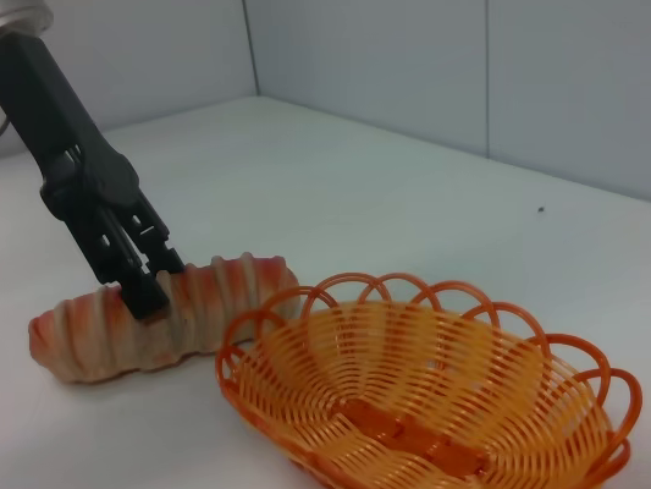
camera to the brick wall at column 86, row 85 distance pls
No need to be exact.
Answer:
No brick wall in view, so I can't say.
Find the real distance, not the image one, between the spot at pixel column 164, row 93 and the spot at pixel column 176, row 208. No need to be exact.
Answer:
About 34cm.
